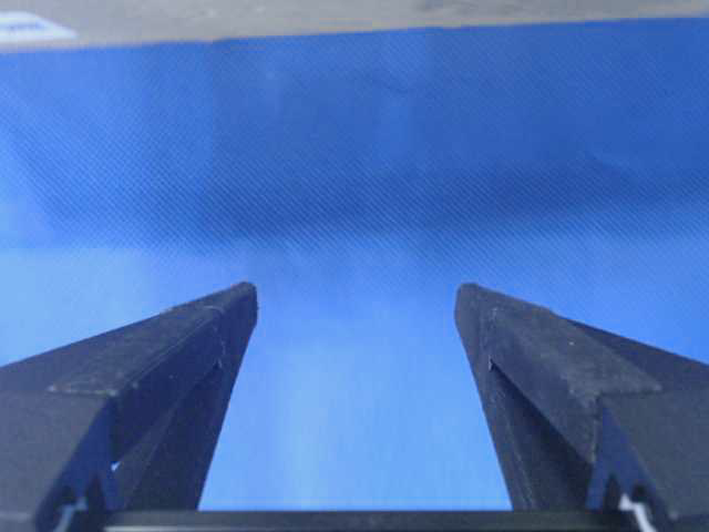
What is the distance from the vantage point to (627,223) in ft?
0.69

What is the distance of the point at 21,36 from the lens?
0.602 feet

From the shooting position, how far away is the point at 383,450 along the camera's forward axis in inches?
8.74

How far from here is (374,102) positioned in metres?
0.21

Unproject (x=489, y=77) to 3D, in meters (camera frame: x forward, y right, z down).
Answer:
(0.204, 0.039, -0.057)

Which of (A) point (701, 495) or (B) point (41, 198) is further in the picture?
(B) point (41, 198)

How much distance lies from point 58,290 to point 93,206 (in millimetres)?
28

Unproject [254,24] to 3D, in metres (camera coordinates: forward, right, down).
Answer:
(0.189, -0.025, -0.066)

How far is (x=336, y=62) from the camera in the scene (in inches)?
8.05

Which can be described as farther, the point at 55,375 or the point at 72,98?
the point at 72,98

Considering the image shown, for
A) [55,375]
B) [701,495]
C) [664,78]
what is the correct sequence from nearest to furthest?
[701,495] → [55,375] → [664,78]

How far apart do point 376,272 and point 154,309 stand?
67 millimetres

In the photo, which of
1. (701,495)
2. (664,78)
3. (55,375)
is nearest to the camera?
(701,495)

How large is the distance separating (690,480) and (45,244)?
0.627 feet

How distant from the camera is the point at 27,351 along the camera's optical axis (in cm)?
21.8

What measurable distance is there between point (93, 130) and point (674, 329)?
181 mm

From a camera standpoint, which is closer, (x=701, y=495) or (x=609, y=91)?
(x=701, y=495)

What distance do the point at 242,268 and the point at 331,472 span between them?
0.227 feet

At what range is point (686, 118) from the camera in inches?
8.08

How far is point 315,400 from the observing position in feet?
0.72

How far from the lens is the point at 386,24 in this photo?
0.20 metres

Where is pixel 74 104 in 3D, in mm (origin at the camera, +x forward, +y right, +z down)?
(207, -79, -49)

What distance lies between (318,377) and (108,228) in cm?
7.7
